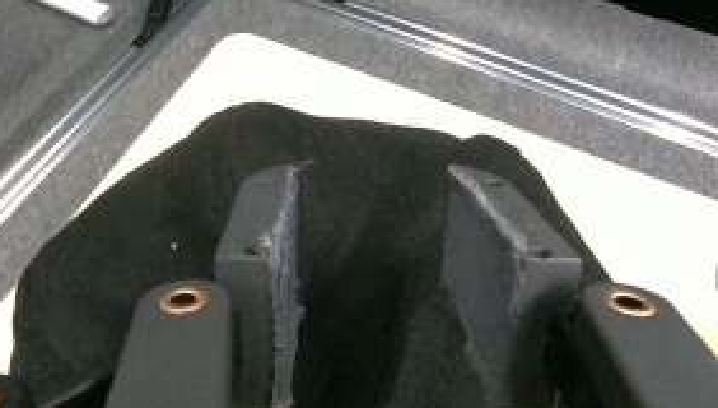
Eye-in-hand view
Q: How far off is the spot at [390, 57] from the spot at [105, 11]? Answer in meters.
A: 0.77
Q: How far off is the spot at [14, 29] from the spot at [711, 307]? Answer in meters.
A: 1.64
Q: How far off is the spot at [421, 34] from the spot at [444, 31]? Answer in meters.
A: 0.06
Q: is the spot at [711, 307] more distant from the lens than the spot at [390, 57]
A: no
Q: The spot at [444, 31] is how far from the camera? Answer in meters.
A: 1.46
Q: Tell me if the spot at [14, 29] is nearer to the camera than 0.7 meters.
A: no
